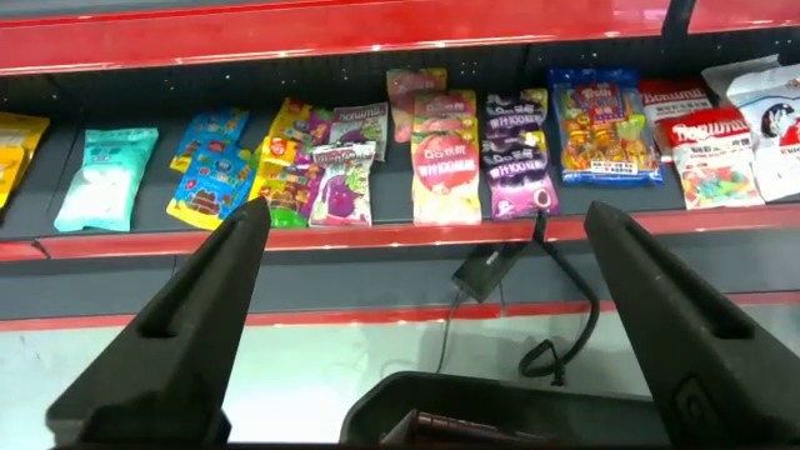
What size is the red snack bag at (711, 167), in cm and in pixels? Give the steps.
True size ≈ 16.5 cm
Edges: (701, 110), (719, 205)
Size in pixels = sqrt((719 - 701)^2 + (205 - 110)^2) = 97 px
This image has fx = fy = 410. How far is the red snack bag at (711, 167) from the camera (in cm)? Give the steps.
Distance from the camera = focal length * true size / size in pixels = 410 * 16.5 / 97 = 69.7 cm
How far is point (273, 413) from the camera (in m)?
1.037
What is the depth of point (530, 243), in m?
1.071
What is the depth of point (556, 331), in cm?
102.9
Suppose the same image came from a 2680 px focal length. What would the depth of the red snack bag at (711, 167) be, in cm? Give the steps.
Distance from the camera = focal length * true size / size in pixels = 2680 * 16.5 / 97 = 455.9 cm
